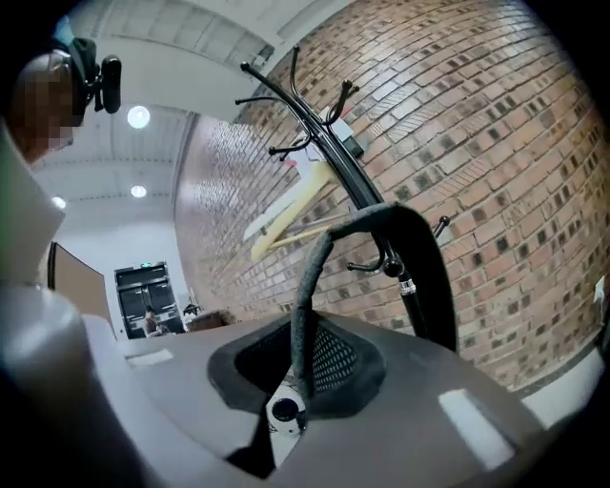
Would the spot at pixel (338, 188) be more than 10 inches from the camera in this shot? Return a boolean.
true
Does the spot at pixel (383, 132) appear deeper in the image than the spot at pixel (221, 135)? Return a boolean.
false
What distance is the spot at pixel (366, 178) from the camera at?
10.1 inches
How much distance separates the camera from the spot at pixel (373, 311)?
20.0 inches
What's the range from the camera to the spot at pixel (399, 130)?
14.4 inches
